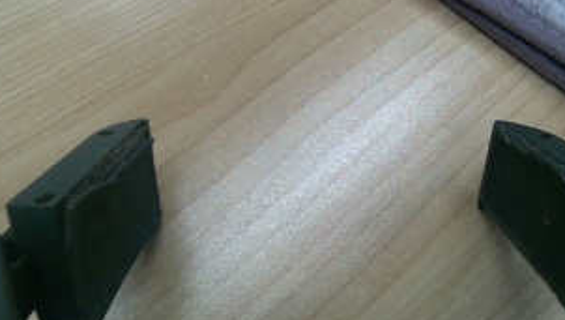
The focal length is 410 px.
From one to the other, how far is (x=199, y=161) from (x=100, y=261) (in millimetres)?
42

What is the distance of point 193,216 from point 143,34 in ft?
0.199

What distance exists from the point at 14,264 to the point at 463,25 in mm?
131

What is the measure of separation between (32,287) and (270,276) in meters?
0.049

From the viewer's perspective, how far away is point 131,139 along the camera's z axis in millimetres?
82

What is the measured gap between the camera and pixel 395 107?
114 millimetres

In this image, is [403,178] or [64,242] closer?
[64,242]

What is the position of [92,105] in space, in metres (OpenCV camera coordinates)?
(-0.053, -0.015, 0.115)

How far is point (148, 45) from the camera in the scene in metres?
0.123

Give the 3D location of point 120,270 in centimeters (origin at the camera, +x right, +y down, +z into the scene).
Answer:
(-3.0, 2.0, 7.7)

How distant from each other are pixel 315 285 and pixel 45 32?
0.110 metres

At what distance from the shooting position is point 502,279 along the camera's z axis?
9.6cm

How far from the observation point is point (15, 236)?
0.207 ft

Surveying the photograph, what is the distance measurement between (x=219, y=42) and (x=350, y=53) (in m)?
0.040

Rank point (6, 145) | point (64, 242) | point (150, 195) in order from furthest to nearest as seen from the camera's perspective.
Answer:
point (6, 145)
point (150, 195)
point (64, 242)

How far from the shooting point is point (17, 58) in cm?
12.2

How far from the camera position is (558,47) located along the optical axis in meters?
0.111

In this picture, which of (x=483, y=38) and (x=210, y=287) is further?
(x=483, y=38)

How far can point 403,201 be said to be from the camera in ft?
0.341

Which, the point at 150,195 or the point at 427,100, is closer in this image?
the point at 150,195

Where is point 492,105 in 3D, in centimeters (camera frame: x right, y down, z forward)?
(6.1, -1.6, 11.4)

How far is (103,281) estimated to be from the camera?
0.235 feet

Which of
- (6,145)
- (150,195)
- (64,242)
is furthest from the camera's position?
(6,145)
